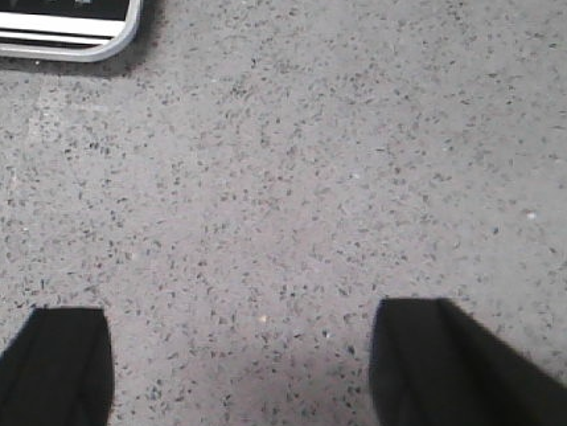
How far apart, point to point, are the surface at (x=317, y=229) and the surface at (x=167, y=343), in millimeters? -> About 70 millimeters, straight-line.
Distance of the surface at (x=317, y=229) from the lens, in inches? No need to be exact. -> Estimated at 10 inches.
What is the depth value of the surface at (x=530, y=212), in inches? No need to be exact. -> Depth: 10 inches.
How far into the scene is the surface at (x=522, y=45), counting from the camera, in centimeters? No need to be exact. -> Depth: 29 centimeters.
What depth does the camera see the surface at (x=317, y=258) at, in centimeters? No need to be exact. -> Close to 25 centimeters.
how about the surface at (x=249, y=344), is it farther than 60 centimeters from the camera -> No.
